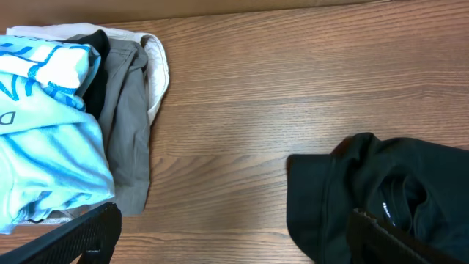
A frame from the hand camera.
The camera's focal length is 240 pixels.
Query: Does a leftward nudge carry the cloth near <56, 174> away from the centre or toward the centre of the image?
A. toward the centre B. away from the centre
Result: B. away from the centre
Query: What sign is the black garment near <399, 177>'s horizontal offset from centre if rightward counts as positive, negative or positive?
A. negative B. positive
Result: B. positive
